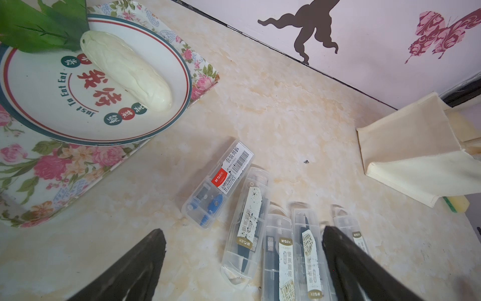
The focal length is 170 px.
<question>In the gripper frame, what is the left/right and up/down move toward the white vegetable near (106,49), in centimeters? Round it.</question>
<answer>16 left / 9 up</answer>
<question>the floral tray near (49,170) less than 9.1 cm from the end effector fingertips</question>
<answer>No</answer>
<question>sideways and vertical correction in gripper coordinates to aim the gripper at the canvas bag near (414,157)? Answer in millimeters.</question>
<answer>308 right / 67 down</answer>
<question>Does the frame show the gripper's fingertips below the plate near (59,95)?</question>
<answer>Yes</answer>
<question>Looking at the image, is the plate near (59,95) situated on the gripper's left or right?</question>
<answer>left</answer>
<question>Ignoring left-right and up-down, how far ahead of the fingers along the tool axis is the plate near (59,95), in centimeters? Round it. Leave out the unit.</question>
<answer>14</answer>
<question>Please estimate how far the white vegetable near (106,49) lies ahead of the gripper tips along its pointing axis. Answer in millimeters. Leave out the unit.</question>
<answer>160</answer>
